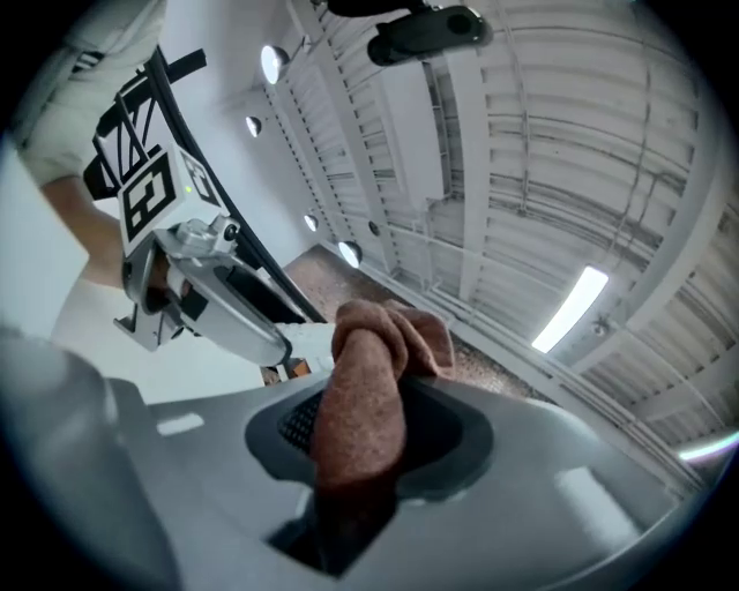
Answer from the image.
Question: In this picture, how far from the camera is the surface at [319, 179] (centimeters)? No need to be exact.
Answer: 394 cm or so.

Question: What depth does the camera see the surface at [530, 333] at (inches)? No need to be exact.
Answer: Roughly 80 in.

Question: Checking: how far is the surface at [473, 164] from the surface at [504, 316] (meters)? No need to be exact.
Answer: Around 2.24 m, point to point.

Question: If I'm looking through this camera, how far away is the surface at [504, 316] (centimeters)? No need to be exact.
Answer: 235 cm.

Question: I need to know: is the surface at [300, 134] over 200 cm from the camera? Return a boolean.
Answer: True

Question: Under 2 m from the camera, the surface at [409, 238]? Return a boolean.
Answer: False

